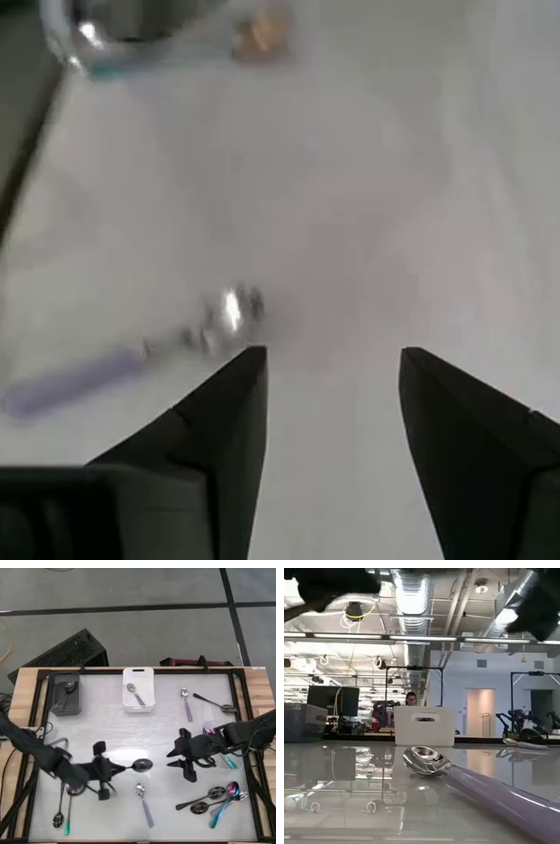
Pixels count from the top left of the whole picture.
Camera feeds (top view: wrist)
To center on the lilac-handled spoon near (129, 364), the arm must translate left.
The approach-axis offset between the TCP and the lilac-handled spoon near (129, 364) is 156 mm.
